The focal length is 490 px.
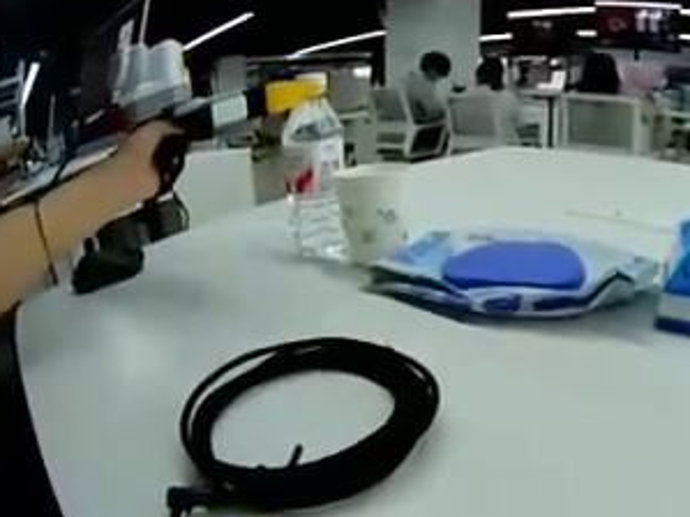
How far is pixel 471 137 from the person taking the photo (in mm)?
3416

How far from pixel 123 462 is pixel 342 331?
170mm

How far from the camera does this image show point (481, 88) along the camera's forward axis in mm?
3442

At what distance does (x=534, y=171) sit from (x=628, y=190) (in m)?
0.203

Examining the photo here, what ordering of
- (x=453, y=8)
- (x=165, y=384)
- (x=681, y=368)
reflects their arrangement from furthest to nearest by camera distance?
(x=453, y=8), (x=165, y=384), (x=681, y=368)

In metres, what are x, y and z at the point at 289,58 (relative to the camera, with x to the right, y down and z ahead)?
(-0.830, -2.463, 5.777)

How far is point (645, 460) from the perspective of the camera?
0.167m

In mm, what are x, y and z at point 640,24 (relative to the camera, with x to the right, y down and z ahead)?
(2049, -1890, 2921)

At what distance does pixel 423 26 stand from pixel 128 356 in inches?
227.71

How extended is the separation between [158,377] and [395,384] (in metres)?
0.170

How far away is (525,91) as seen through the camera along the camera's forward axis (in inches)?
144.88

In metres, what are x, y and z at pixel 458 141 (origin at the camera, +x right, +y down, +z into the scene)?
(0.803, -0.877, 3.507)

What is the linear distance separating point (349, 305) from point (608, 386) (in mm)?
202

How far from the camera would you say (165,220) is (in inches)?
37.85

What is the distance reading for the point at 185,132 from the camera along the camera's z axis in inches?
17.11

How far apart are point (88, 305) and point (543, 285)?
0.450 metres

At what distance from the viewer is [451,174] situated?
857 mm

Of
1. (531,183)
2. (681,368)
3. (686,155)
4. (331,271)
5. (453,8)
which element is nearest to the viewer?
(681,368)

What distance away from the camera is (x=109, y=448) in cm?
24.2

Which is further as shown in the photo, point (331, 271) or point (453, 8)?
point (453, 8)

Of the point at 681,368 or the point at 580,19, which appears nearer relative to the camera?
the point at 681,368

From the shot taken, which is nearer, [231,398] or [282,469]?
[282,469]

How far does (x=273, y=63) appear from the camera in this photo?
578.0cm
